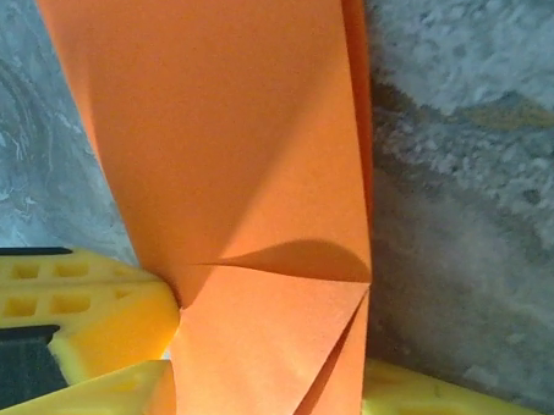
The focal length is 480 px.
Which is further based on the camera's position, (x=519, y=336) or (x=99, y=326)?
(x=99, y=326)

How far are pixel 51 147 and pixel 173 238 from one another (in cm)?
7.3

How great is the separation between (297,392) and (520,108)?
7.7 cm

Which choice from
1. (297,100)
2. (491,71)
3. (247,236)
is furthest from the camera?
(247,236)

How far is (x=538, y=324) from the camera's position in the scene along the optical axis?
7.3cm

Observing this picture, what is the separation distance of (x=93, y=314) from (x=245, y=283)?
3.9 centimetres

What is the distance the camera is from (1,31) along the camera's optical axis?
0.17m

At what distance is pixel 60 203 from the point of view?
180mm

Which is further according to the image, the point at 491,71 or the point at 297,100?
the point at 297,100

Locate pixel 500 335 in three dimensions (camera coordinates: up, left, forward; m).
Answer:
(-0.020, -0.035, 0.077)

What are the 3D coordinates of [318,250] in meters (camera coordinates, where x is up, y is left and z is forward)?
(-0.008, -0.008, 0.095)

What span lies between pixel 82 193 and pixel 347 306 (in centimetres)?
11.1

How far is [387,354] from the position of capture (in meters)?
0.10

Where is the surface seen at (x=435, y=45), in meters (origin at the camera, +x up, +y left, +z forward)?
(0.023, -0.023, 0.069)

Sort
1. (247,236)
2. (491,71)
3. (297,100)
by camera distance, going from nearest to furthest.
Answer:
1. (491,71)
2. (297,100)
3. (247,236)

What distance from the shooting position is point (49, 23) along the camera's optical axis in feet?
0.45

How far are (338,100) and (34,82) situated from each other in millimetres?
127

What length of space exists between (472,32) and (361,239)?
0.126 ft

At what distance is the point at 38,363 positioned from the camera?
0.347ft

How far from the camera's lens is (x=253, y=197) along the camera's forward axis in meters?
0.10

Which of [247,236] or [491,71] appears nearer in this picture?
[491,71]

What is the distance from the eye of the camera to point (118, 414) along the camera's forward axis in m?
0.07

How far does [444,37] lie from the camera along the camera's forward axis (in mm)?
67
